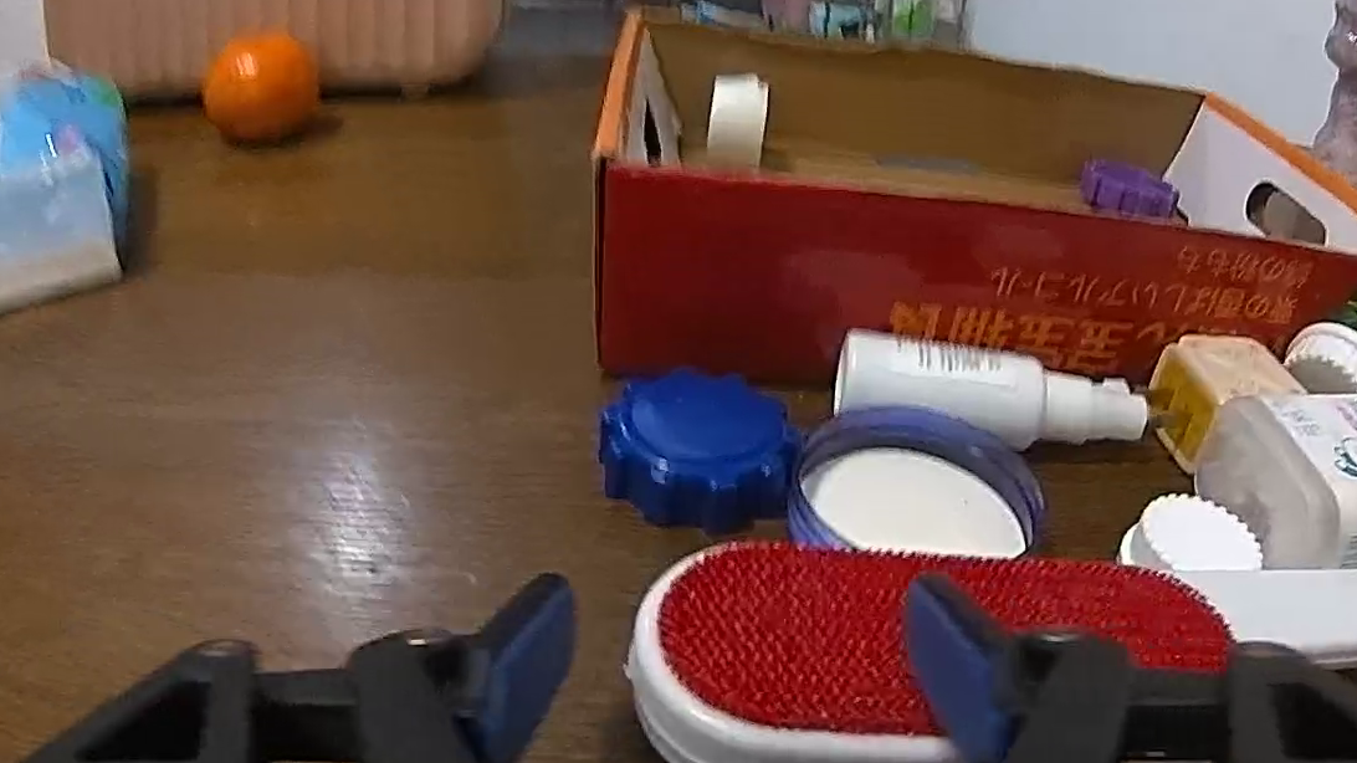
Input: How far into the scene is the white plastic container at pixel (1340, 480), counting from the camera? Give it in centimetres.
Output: 20.3
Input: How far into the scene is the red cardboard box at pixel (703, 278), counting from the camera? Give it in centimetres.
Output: 26.0
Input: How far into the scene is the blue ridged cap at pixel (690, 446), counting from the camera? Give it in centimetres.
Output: 22.7
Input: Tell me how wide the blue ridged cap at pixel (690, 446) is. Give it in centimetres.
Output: 4.9
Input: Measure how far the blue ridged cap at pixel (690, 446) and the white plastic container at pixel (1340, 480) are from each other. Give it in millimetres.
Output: 169
